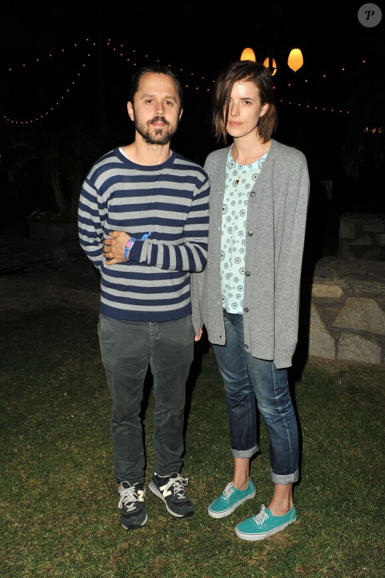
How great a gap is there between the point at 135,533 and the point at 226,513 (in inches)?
17.8

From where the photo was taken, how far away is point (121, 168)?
2369mm

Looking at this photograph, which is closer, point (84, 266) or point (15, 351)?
point (15, 351)

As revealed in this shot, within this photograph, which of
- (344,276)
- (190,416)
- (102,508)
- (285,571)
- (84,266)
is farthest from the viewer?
(84,266)

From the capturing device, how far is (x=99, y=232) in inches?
99.2

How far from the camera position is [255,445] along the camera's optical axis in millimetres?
2812

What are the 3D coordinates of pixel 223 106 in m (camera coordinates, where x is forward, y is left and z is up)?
(2.34, -0.13, 0.78)

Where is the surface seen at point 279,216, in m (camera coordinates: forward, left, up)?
(2.26, -0.36, 0.30)

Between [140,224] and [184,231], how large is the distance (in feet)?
0.73

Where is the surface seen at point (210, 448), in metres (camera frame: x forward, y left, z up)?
(3.37, -0.11, -0.98)

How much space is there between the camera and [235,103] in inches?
91.1

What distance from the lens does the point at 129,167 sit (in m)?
2.38

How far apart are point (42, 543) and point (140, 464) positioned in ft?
1.87

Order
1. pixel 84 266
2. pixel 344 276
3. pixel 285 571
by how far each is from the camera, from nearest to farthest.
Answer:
1. pixel 285 571
2. pixel 344 276
3. pixel 84 266

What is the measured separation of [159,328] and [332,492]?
1.31 meters

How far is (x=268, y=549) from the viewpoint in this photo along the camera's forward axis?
2510mm

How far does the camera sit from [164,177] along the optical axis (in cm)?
241

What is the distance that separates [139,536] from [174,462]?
40 cm

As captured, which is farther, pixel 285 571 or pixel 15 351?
pixel 15 351

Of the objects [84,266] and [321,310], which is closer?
[321,310]

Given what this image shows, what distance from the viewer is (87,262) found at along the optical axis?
917 centimetres

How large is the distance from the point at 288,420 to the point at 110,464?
4.09ft

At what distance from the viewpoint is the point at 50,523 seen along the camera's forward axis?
2.69 m
